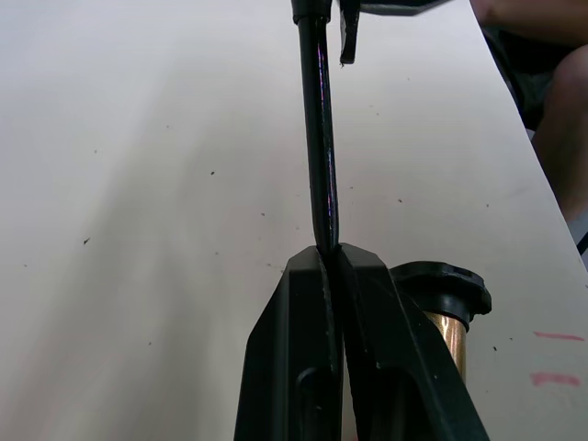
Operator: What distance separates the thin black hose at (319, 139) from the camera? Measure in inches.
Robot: Approx. 3.7 in.
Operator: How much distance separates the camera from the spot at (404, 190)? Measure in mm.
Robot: Approx. 212 mm.
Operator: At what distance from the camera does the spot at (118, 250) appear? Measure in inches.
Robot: Approx. 7.3 in.
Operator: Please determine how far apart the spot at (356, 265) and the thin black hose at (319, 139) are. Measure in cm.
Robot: Approx. 3.5 cm.
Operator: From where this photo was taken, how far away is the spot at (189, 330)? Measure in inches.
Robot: Approx. 6.3 in.
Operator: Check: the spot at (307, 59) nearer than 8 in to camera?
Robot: Yes.
